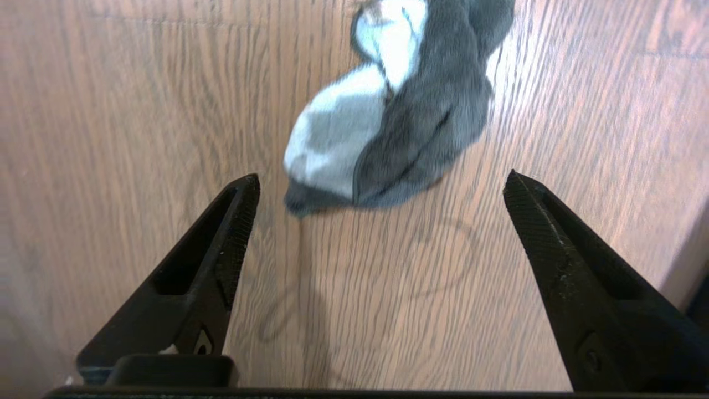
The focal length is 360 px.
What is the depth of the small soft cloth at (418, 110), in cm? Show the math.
Real size ~ 10.8 cm
Endpoints: (327, 87), (482, 127)
Apparent size = sqrt((482 - 327)**2 + (127 - 87)**2) = 160 px
Distance from the camera = focal length * real size / apparent size = 360 * 10.8 / 160 = 24.3 cm
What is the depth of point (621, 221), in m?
0.305
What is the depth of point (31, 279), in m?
0.355
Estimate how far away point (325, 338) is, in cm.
36.8
